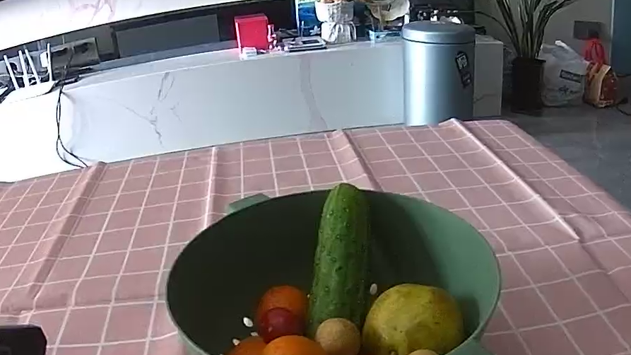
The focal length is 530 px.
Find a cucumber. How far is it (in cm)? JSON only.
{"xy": [340, 293], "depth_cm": 32.8}
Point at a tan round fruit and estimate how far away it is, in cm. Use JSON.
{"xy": [336, 335], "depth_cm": 29.3}
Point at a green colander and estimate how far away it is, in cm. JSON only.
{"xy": [262, 246], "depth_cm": 38.7}
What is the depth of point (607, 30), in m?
2.019
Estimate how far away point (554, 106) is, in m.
1.992
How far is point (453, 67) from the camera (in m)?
1.560
